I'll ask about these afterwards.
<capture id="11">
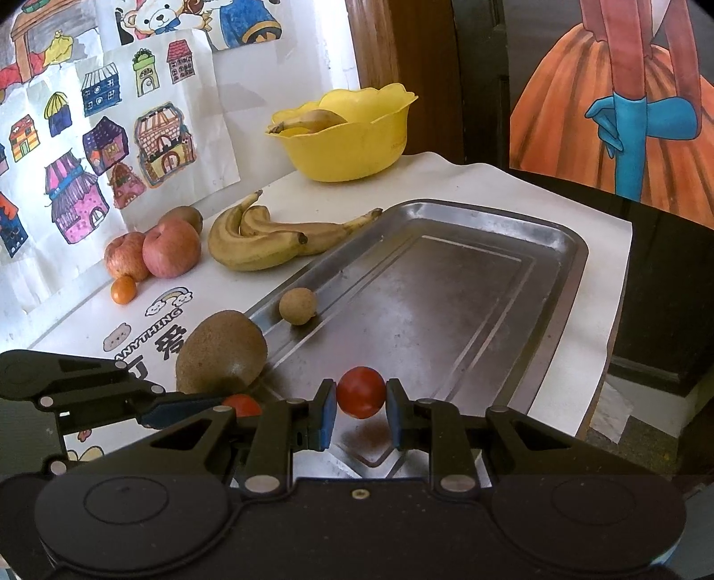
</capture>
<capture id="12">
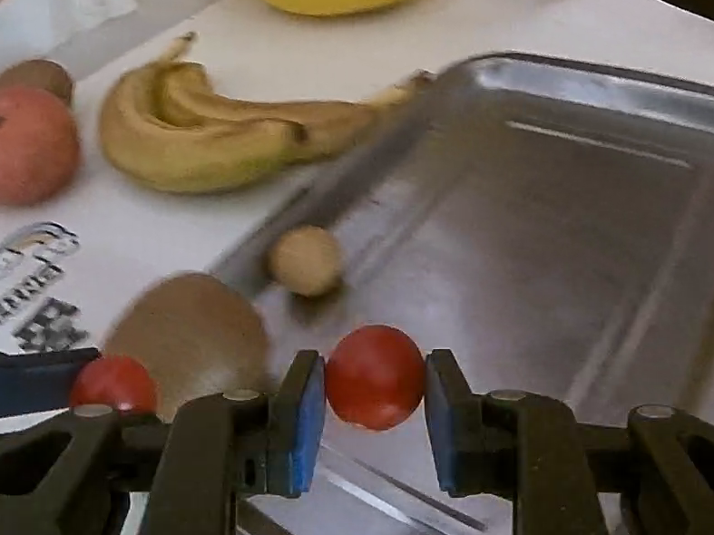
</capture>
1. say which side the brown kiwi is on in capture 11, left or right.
Left
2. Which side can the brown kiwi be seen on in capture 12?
Left
